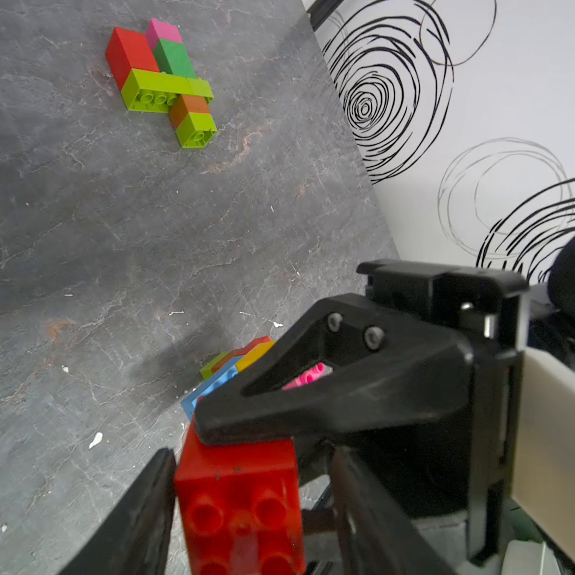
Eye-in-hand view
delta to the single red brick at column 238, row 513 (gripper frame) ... 4 millimeters to the left, then 1 millimeter down, then 10 millimeters back.
